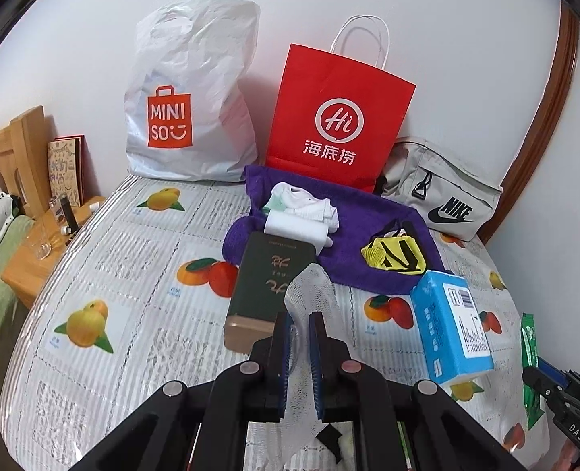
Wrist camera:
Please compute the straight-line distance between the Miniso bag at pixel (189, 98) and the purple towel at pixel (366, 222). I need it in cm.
Roughly 37.3 cm.
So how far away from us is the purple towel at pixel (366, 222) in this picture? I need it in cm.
45.3 cm.
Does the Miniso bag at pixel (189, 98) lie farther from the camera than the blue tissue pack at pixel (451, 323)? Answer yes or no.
Yes
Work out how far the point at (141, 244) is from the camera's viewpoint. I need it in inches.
Depth: 11.9 in.
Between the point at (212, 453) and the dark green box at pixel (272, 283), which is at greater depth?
It's the dark green box at pixel (272, 283).
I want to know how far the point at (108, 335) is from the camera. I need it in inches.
It's about 7.9 in away.
